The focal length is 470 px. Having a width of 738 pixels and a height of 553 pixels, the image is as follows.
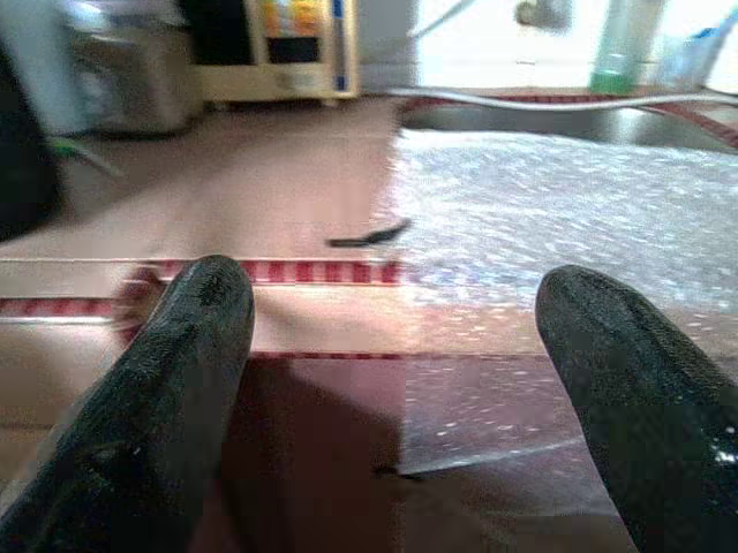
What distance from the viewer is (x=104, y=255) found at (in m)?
0.345

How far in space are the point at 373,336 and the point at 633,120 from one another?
0.604 meters

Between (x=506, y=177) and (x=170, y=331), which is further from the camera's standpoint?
(x=506, y=177)

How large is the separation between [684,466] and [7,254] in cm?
43.0

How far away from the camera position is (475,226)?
13.21 inches

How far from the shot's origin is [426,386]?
0.385m

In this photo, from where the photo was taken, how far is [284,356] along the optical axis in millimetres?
370

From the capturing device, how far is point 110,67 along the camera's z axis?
19.98 inches

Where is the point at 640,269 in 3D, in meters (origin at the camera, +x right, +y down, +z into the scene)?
(0.176, -0.004, 0.308)

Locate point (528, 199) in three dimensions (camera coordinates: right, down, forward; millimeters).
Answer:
(118, -58, 358)

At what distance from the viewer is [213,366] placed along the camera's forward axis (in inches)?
3.00

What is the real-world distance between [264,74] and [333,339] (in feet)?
1.399

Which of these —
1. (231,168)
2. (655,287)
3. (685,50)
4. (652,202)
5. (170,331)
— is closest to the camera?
(170,331)

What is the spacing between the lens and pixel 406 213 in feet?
1.129

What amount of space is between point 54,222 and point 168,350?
1.321 feet

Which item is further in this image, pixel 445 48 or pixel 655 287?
pixel 445 48

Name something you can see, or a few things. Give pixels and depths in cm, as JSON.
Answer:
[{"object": "small dark strip", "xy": [367, 239], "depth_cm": 35.2}]

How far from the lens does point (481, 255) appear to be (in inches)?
12.48
